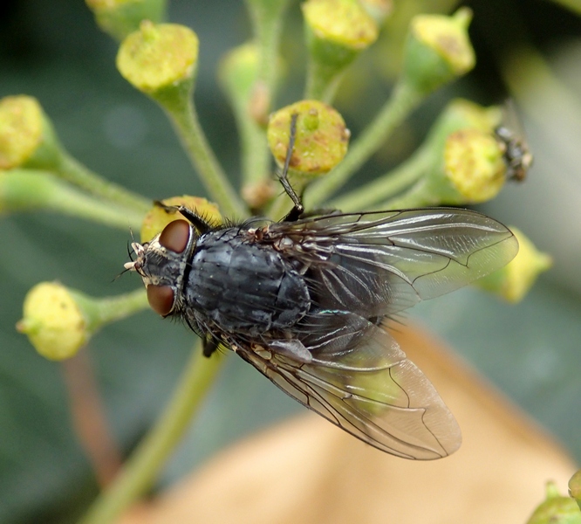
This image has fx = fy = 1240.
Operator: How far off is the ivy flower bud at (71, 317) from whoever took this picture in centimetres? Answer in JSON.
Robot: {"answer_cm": 4.2}
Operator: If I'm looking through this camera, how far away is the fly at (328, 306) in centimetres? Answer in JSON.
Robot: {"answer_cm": 4.4}
